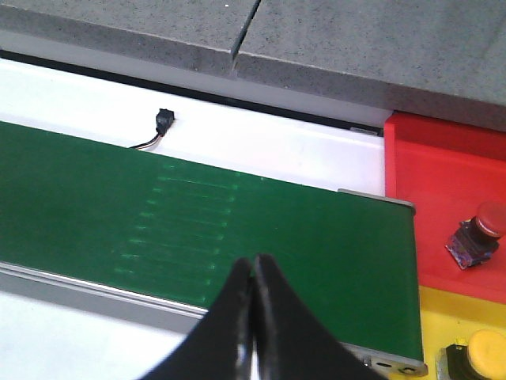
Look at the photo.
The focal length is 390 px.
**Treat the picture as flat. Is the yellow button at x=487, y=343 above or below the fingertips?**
below

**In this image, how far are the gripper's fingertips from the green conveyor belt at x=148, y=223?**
258 millimeters

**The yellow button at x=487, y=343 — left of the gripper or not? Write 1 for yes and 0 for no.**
0

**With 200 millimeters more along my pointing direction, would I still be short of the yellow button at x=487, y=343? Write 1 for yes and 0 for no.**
0

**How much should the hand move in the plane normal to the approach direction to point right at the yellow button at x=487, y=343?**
right by 180 millimeters / down by 155 millimeters

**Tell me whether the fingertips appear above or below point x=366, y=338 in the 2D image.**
above

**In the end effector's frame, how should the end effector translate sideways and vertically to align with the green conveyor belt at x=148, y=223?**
left by 98 millimeters / down by 91 millimeters

